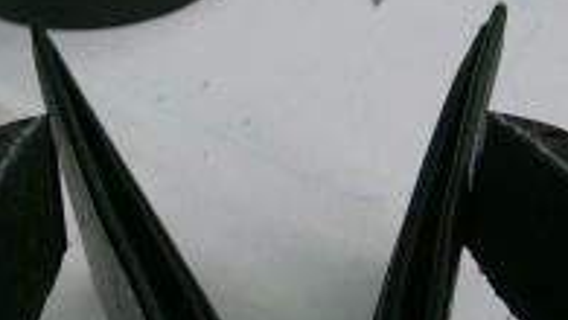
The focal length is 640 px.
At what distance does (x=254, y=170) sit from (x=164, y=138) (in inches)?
1.50

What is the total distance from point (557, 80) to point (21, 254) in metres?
0.252

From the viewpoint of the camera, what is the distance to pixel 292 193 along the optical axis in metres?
0.226

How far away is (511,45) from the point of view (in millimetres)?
300

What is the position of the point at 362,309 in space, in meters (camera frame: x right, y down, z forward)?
(0.023, 0.046, 0.193)

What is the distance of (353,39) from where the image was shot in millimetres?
297

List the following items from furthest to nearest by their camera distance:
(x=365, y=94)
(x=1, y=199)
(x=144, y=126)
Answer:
(x=365, y=94)
(x=144, y=126)
(x=1, y=199)

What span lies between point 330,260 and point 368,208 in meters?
0.027

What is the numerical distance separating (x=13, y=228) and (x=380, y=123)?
18.7 centimetres

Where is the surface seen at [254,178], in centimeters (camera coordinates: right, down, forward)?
(-1.1, 0.7, 22.9)

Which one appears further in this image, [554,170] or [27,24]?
[27,24]

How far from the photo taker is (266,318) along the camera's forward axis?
189 mm

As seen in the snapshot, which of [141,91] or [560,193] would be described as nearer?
[560,193]

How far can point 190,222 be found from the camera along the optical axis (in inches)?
8.35

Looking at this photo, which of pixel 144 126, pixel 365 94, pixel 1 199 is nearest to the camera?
pixel 1 199

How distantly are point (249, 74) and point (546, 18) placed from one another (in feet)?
0.489

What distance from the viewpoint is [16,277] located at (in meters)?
0.086

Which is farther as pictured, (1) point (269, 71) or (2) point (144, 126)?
(1) point (269, 71)

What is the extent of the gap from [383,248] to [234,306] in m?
0.054

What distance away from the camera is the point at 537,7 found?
32.6 centimetres

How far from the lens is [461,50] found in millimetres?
296

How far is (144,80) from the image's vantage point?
0.267 metres

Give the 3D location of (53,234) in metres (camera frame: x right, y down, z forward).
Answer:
(-0.039, 0.013, 0.103)
